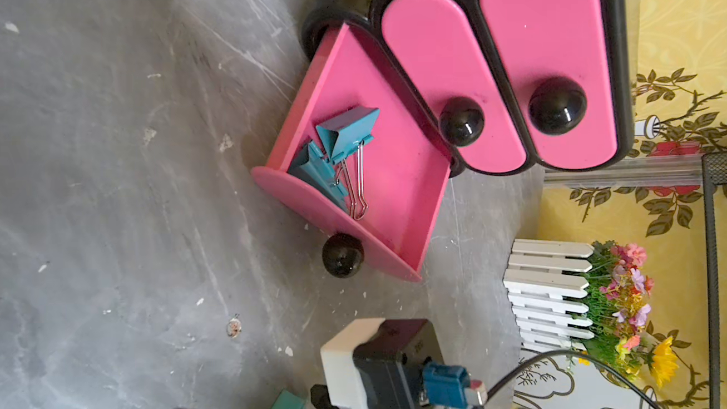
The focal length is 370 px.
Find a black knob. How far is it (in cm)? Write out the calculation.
Pixel: (559, 101)
Opposite edges: (536, 88), (578, 123)
Span in the image = √((578 - 536)² + (123 - 88)²) = 55 px
Actual span ≈ 3.0 cm
Distance from the camera = focal length · actual span / span in the image = 370 · 3.0 / 55 = 20.2 cm
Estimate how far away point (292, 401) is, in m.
0.26
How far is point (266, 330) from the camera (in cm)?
24.8
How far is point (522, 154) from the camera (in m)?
0.29
